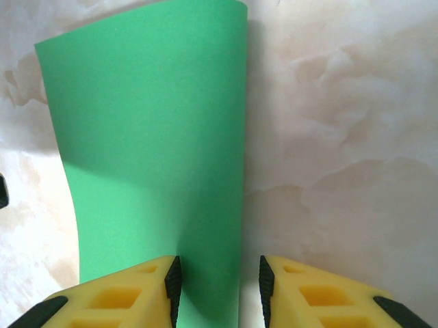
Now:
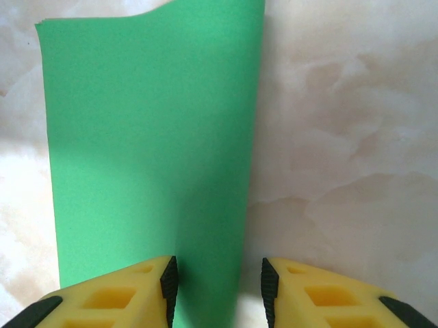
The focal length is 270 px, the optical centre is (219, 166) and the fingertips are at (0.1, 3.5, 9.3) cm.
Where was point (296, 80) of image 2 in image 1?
[287, 76]
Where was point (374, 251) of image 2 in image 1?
[369, 237]
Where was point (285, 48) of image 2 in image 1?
[276, 47]
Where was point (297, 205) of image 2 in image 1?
[292, 192]
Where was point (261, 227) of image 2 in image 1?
[259, 215]
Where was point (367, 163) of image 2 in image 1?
[356, 150]
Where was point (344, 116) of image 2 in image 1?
[332, 106]
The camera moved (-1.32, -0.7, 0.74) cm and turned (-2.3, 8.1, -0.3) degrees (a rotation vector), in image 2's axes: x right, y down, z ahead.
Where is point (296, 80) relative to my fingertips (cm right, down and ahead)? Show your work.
In image 1: (287, 76)
Lens distortion: small
With the camera's turn undone = (287, 76) rotated by (2.3, -8.1, 0.3) degrees = (249, 66)
Shift in x = 249 − 296 = -47 px
Pixels from centre = 249 − 219 = 30 px
Depth = (focal length × move right − pixels from centre × move ahead) ÷ shift = (270 × (-1.32) − 30 × 0.74) ÷ (-47) = (-356.4 − 22.2) ÷ (-47) = -378.6 ÷ (-47) = 8.1 cm
Right of the camera = (x − centre x) × depth ÷ focal length = (296 − 219) × 8.1 ÷ 270 = 2.3 cm
Down from the camera = (y − centre y) × depth ÷ focal length = (80 − 166) × 8.1 ÷ 270 = -2.6 cm
Offset = (right, down, depth) − fingertips = (2.3, -2.6, 8.1) − (0.1, 3.5, 9.3) = (2.2, -6.1, -1.2) cm
Is that point where the fingertips would close? no
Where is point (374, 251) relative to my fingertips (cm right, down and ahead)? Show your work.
In image 1: (369, 237)
Lens distortion: small
With the camera's turn undone = (369, 237) rotated by (2.3, -8.1, 0.3) degrees = (321, 222)
Shift in x = 321 − 374 = -53 px
Pixels from centre = 321 − 219 = 102 px
Depth = (focal length × move right − pixels from centre × move ahead) ÷ shift = (270 × (-1.32) − 102 × 0.74) ÷ (-53) = (-356.4 − 75.48) ÷ (-53) = -431.88 ÷ (-53) = 8.1 cm
Right of the camera = (x − centre x) × depth ÷ focal length = (374 − 219) × 8.1 ÷ 270 = 4.7 cm
Down from the camera = (y − centre y) × depth ÷ focal length = (251 − 166) × 8.1 ÷ 270 = 2.5 cm
Offset = (right, down, depth) − fingertips = (4.7, 2.5, 8.1) − (0.1, 3.5, 9.3) = (4.6, -1.0, -1.2) cm
Is that point where the fingertips would close? maybe
